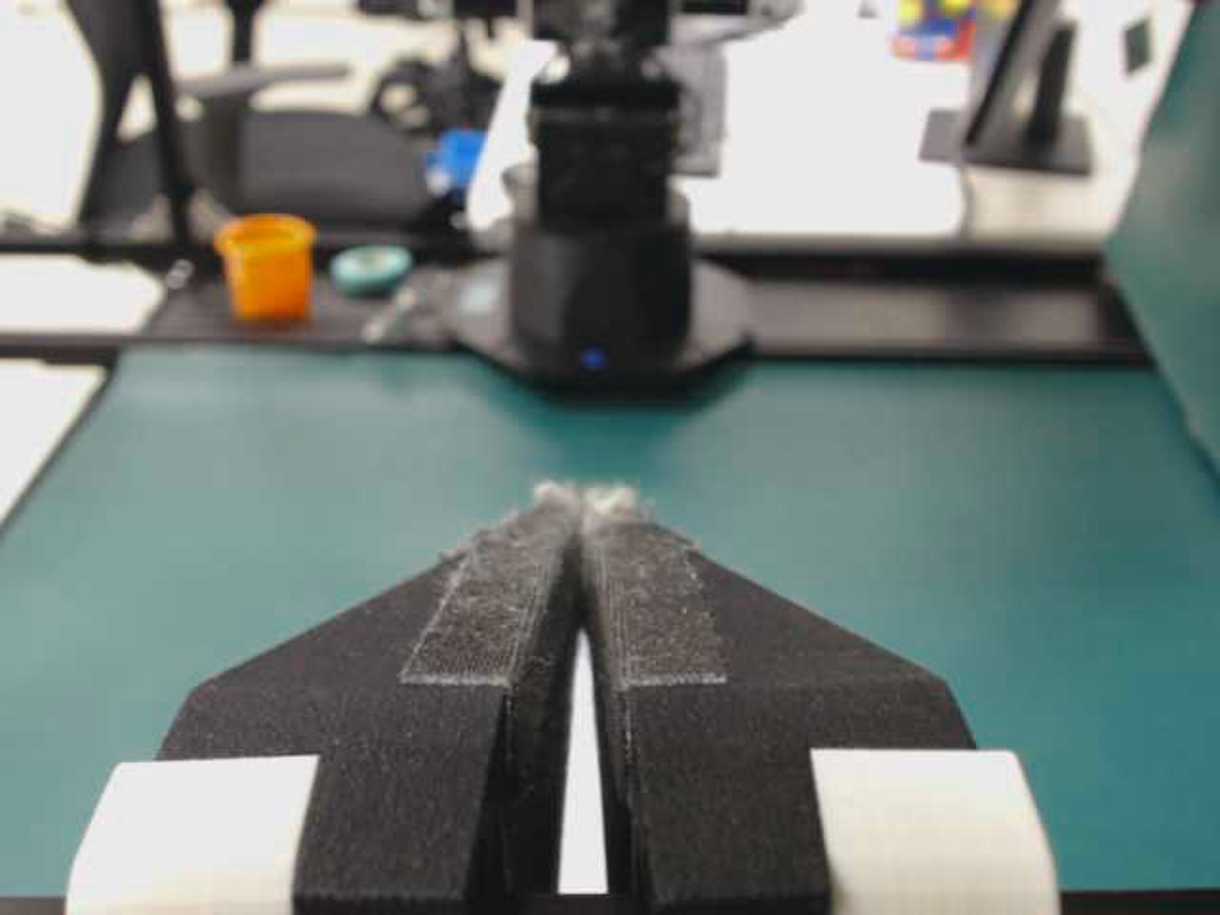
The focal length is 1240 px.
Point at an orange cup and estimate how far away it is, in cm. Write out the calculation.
Location: (269, 264)
Edges: (264, 216), (264, 323)
Apparent size = 323 − 216 = 107 px
True size ≈ 7.8 cm
Depth = focal length × true size / apparent size = 1240 × 7.8 / 107 = 90.4 cm
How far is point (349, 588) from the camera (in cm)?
61.0
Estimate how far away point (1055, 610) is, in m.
0.610
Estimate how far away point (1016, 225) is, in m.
1.022
